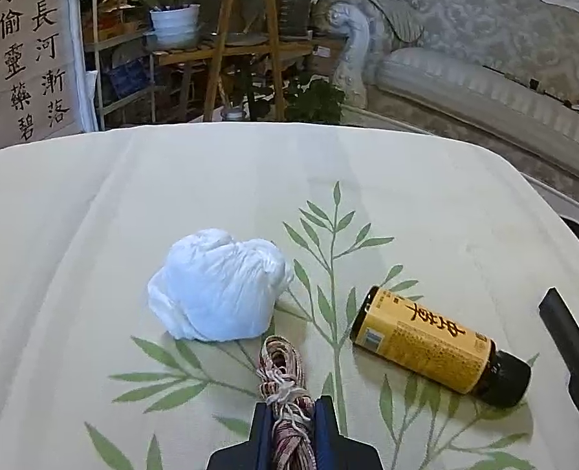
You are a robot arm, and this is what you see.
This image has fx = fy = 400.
Quick one: depth of the spot at pixel (440, 72) in cm? A rough figure will do. Tell me briefly.
About 138 cm.
Estimate, in the real 3D scene, the distance from the spot at pixel (201, 161) to the spot at pixel (187, 96). Give it in cm. A rough figure will do. Tell me briefly.
About 128 cm, straight-line.
What's the depth of the spot at pixel (406, 189) in this frame in cm? A rough figure will do. Answer in a sentence.
Its depth is about 25 cm.
